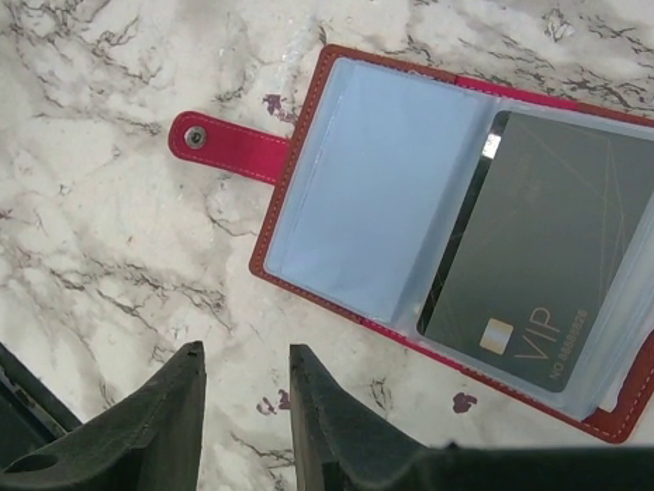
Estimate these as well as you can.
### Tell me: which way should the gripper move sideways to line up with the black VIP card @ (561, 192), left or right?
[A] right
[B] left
A

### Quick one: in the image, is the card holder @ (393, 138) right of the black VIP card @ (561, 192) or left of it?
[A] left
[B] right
A

